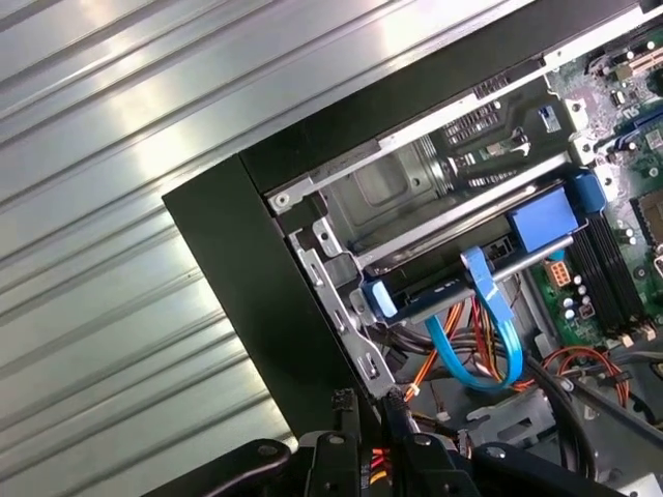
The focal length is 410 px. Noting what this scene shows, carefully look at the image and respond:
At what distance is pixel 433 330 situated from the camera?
0.238m

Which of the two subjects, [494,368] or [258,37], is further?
[258,37]

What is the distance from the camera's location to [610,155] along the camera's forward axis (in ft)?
1.063

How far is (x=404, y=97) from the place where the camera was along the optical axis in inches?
6.31

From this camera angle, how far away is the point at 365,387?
0.585ft

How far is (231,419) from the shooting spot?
0.351 meters

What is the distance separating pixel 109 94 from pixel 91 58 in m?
0.030

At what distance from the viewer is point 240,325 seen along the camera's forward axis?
0.555 feet

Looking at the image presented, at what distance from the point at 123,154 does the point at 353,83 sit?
0.192 metres

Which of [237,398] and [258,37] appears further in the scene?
[237,398]

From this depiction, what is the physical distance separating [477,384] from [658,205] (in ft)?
0.819

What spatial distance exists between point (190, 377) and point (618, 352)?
0.364 meters

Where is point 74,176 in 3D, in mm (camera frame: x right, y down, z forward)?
(-206, -62, 325)

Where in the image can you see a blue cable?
[513, 355]

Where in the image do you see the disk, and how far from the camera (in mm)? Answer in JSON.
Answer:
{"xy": [435, 295], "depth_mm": 192}

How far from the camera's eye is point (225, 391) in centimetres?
34.8

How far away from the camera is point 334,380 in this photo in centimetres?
17.3

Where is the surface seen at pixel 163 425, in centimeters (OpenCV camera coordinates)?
(-14.5, 14.7, 34.9)

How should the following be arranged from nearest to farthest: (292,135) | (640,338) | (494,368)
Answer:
(292,135) < (494,368) < (640,338)
